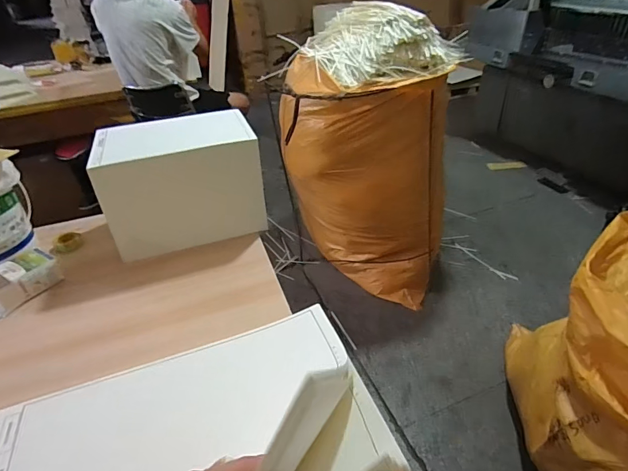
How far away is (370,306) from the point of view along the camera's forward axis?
1821mm

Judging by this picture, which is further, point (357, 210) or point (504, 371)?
point (357, 210)

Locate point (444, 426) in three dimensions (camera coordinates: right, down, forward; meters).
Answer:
(0.458, 0.669, 1.334)

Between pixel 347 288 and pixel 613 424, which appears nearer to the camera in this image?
pixel 613 424

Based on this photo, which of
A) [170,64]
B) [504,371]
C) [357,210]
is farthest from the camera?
[170,64]

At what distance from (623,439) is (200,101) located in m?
2.179

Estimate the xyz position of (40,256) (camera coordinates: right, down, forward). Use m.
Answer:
(-0.614, 0.050, 0.907)

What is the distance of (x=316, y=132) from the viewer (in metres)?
1.595

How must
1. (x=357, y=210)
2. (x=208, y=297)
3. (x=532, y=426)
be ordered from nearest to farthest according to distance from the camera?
(x=208, y=297), (x=532, y=426), (x=357, y=210)

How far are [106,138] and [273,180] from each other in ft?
5.412

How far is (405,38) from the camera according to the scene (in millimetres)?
1477

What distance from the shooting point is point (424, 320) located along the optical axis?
178.8 cm

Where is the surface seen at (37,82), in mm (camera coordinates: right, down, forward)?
(-1481, -818, 2216)

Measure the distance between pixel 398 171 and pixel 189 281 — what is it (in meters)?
1.022

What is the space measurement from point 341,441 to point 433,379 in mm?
1295

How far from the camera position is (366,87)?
4.622 feet

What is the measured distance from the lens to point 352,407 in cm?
34.3

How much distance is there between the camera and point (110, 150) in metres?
0.944

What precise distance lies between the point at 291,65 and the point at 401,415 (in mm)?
1506

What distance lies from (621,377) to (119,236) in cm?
123.5

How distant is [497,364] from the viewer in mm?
1510

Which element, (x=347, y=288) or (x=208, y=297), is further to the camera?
(x=347, y=288)

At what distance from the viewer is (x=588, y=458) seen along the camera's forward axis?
933 millimetres
